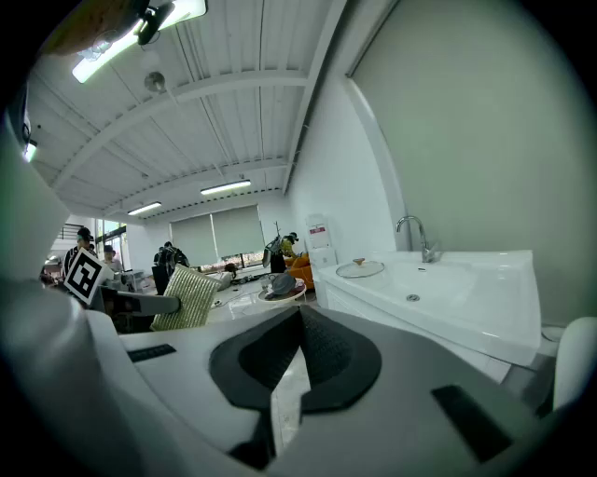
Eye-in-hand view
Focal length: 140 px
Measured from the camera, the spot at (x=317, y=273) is 183.7 centimetres away.
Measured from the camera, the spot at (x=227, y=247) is 443.0 centimetres away.
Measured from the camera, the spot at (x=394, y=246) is 88.6 centimetres away.
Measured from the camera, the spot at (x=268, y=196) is 458.3 centimetres away.
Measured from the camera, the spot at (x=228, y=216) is 444.6 centimetres away.
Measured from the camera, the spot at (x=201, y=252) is 424.3 centimetres away.
